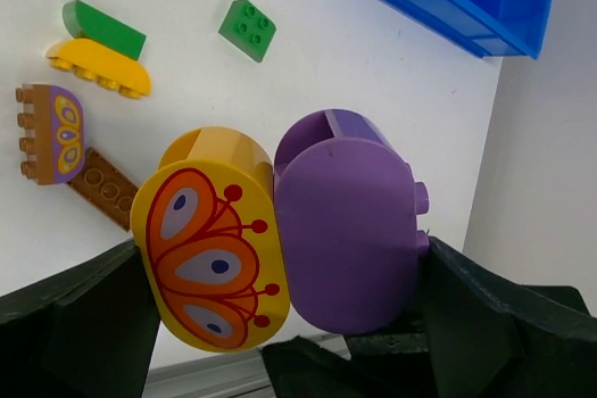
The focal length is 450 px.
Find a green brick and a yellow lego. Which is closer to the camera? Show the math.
Green brick: pixel (246, 27), depth: about 37.0 cm
Yellow lego: pixel (202, 213), depth: about 11.8 cm
Comparison: 11.8 < 37.0
Closer to the camera: yellow lego
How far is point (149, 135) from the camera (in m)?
0.354
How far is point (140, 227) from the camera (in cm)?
12.0
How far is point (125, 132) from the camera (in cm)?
34.0
